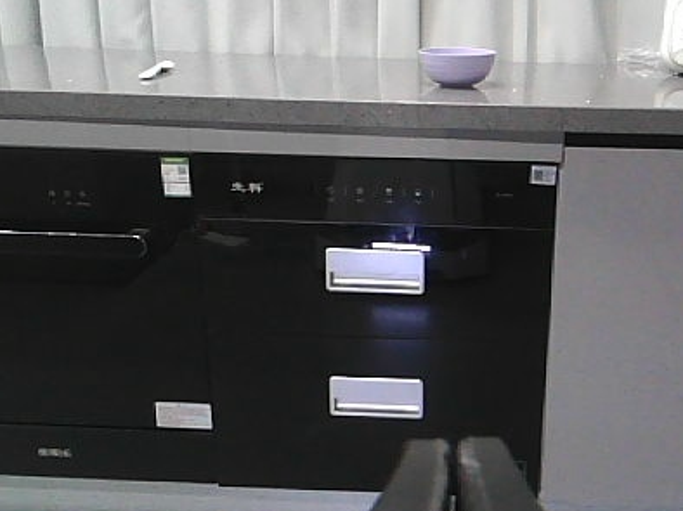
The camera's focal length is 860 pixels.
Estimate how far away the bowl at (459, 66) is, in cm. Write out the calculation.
Physical size ~ 11.2 cm
Opposite edges: (423, 66), (491, 66)
Apparent size = 491 - 423 = 68 px
Depth = focal length * physical size / apparent size = 860 * 11.2 / 68 = 141.6 cm
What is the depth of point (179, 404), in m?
1.52
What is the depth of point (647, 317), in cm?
141.2
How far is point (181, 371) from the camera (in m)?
1.50
